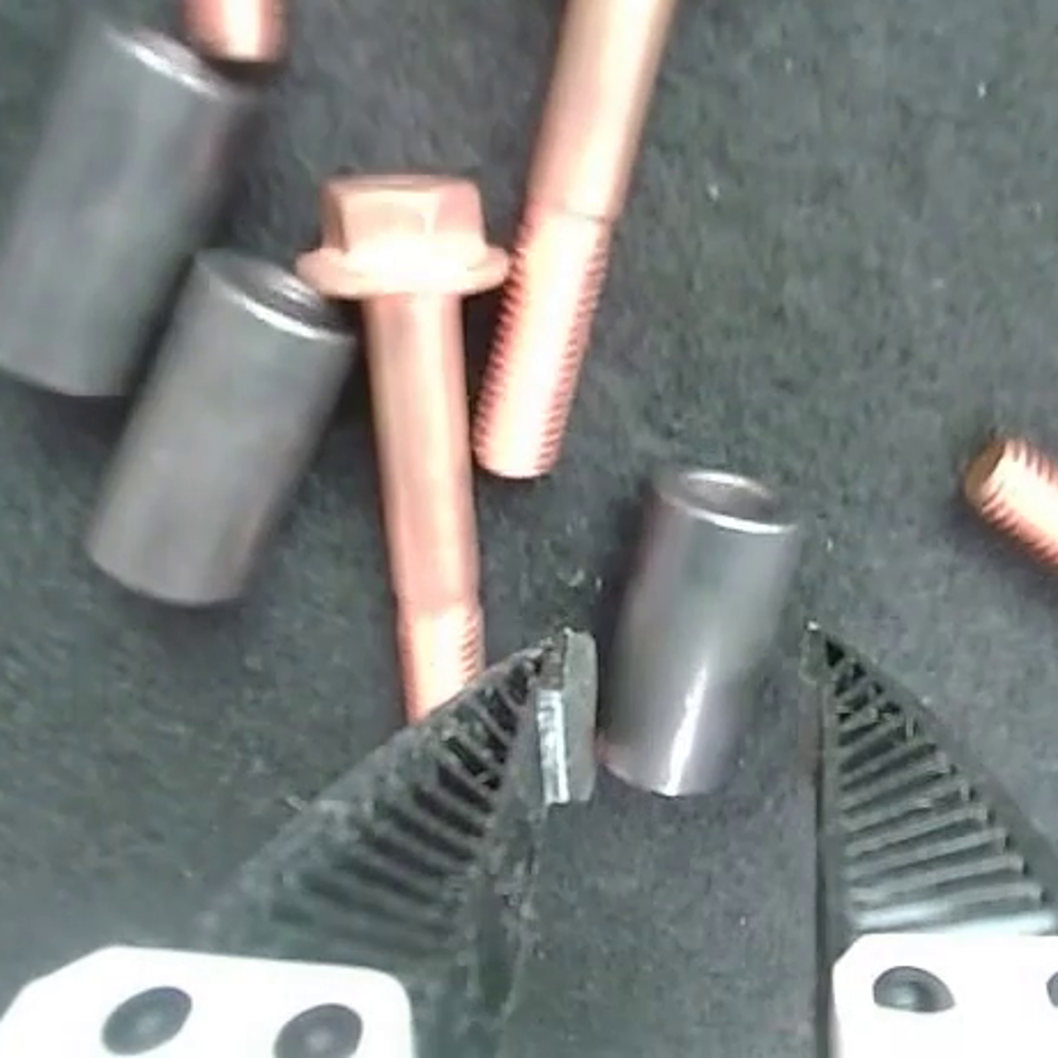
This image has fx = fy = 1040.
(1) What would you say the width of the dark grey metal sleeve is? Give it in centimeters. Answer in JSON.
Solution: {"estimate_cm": 1.9}
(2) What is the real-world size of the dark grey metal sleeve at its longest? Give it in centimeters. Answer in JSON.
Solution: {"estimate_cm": 4.0}
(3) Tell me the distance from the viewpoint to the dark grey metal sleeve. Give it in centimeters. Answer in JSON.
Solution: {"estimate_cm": 12.3}
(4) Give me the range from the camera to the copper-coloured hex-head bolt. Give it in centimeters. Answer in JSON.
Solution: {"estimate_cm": 11.8}
